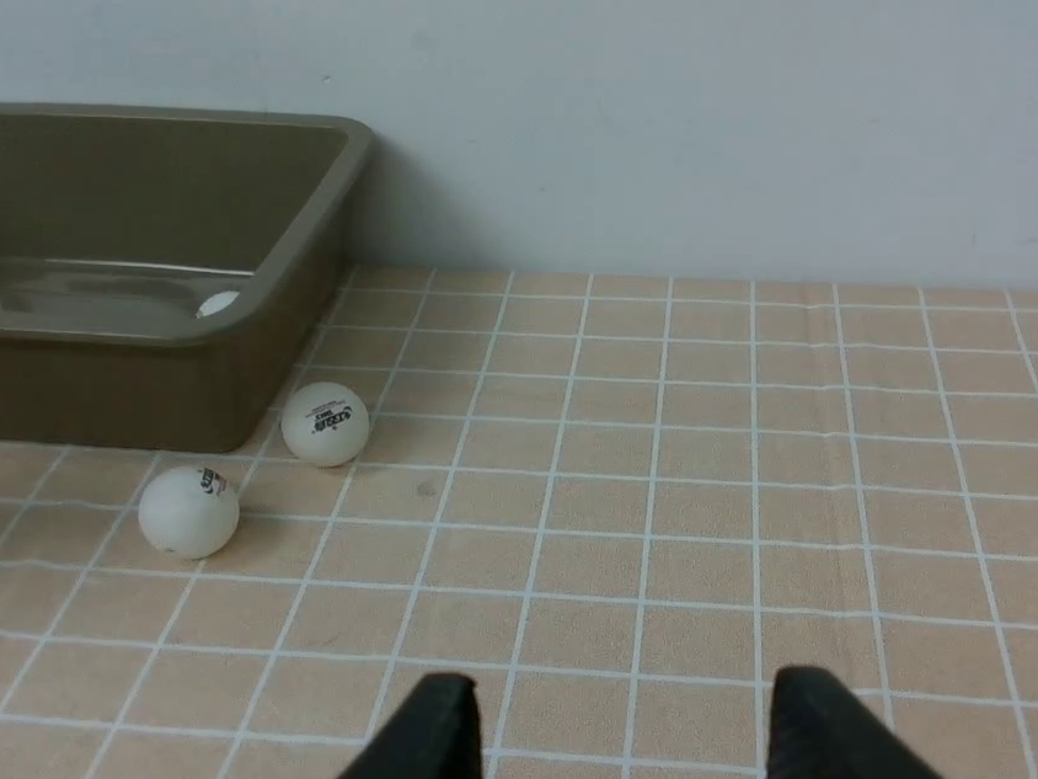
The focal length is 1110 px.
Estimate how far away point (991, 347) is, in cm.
60.1
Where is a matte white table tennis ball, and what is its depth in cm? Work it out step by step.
Pixel: (326, 412)
Opposite edges: (282, 423), (369, 423)
Span in the image = 369 − 282 = 87 px
Real span ≈ 3.9 cm
Distance from the camera = focal length × real span / span in the image = 1110 × 3.9 / 87 = 49.8 cm
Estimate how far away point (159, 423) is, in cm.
52.7
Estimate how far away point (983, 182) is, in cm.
60.9
